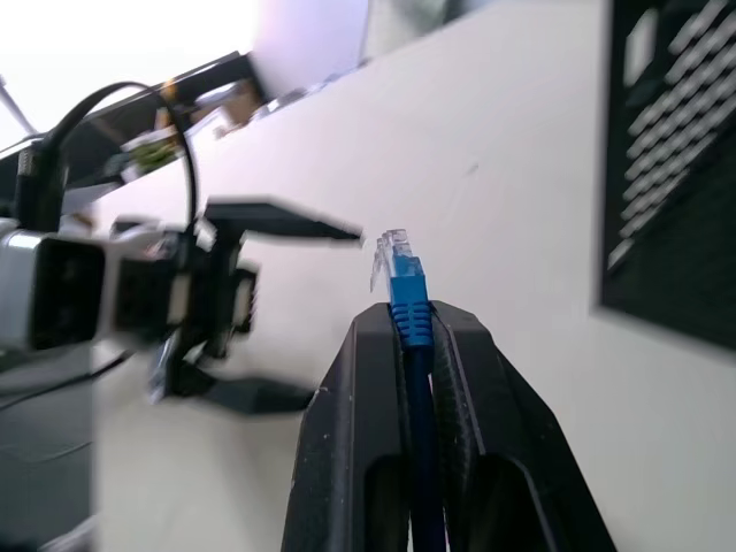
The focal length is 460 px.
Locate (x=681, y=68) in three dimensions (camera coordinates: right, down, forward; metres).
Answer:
(0.108, -0.071, 0.152)

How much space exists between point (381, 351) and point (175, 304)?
0.162 m

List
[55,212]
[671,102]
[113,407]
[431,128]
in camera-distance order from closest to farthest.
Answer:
[671,102] → [55,212] → [113,407] → [431,128]

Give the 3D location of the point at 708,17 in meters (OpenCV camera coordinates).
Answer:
(0.107, -0.080, 0.139)

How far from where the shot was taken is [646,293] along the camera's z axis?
0.741 feet

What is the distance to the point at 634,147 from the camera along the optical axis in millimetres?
179

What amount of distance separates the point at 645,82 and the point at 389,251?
12.5 cm

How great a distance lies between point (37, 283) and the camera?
0.167 meters

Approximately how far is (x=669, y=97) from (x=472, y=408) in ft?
0.518

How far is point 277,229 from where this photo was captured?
205 mm

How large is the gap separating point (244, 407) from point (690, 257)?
20.7 cm

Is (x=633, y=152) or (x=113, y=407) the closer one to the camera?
(x=633, y=152)

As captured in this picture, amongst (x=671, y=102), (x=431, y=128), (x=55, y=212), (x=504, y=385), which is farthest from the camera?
(x=431, y=128)

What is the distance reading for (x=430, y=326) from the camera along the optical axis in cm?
8.7

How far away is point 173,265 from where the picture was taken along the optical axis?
209mm

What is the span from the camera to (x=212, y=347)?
22.3cm

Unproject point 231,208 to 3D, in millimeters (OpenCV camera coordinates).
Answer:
(-62, -32, 214)

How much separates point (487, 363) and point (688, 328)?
20.7cm

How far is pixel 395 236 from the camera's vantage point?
0.380ft

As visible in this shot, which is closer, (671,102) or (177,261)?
(671,102)

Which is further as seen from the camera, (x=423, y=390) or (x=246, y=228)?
(x=246, y=228)

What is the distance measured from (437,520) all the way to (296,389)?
0.478 feet

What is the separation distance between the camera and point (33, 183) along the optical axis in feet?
0.638
